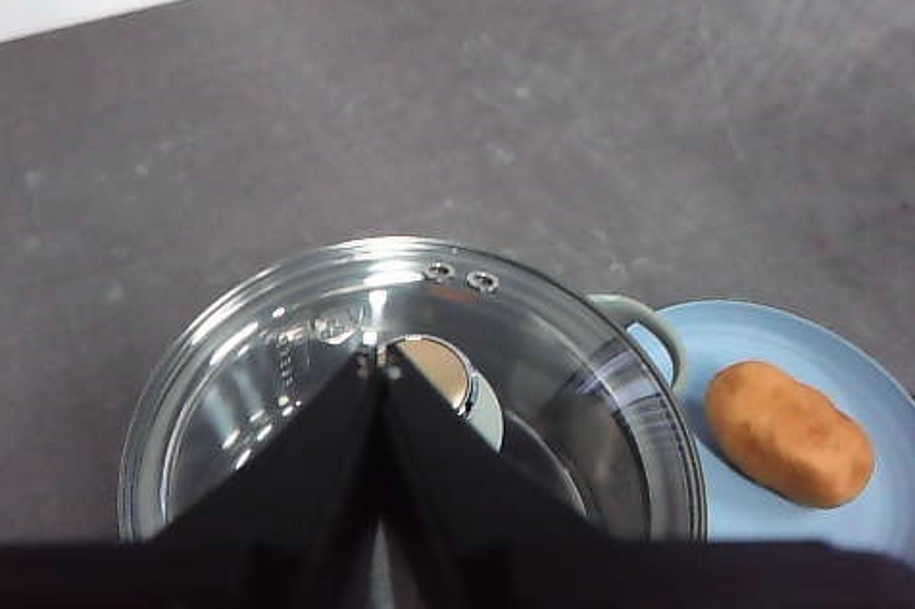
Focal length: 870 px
<question>Do you know how wide the orange-brown potato is? Answer in a sentence.</question>
<answer>A grasp on the orange-brown potato requires a jaw opening of about 6.1 centimeters.</answer>
<question>How far do you reckon the orange-brown potato at (791, 431) is from the light-blue plate at (898, 431)? Answer in a sentence.</question>
<answer>The estimated distance from the light-blue plate to the orange-brown potato is 10.1 centimeters.</answer>
<question>Tell me the distance from the camera to the light-blue plate. Answer in a sentence.</question>
<answer>In this image, the depth of the light-blue plate is roughly 51.9 centimeters.</answer>
